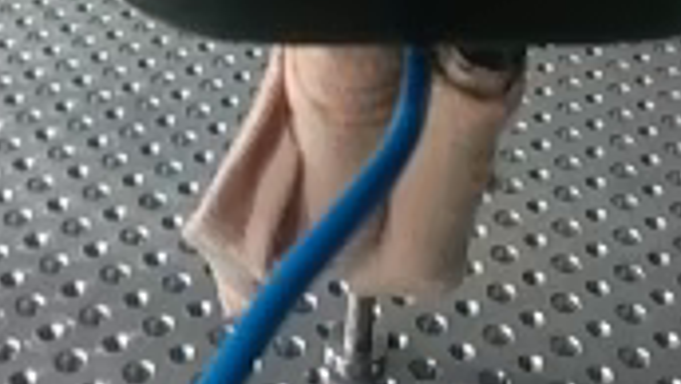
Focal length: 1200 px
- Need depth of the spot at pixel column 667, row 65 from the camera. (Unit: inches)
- approx. 19.9 in
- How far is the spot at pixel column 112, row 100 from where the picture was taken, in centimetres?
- approx. 45.9 cm
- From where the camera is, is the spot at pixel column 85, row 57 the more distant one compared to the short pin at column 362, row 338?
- yes
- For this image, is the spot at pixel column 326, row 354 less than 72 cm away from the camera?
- yes
